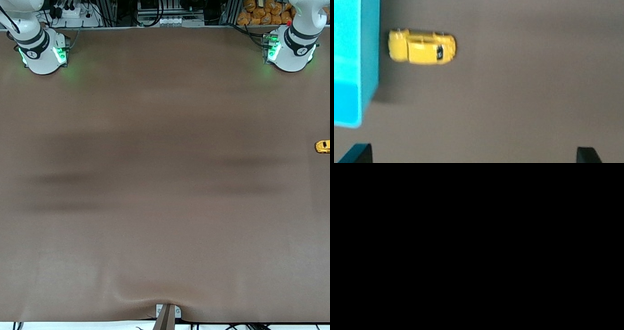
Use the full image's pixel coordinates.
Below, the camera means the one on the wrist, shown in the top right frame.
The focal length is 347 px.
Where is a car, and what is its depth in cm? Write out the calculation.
Position in the image: (422, 46)
Edge pixels: (388, 44), (456, 51)
Size in pixels = √((456 − 388)² + (51 − 44)²) = 68 px
Real size ≈ 10.7 cm
Distance = focal length × real size / size in pixels = 347 × 10.7 / 68 = 54.6 cm
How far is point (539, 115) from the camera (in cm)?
60.2
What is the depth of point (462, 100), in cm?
59.7
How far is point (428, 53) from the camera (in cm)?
53.3
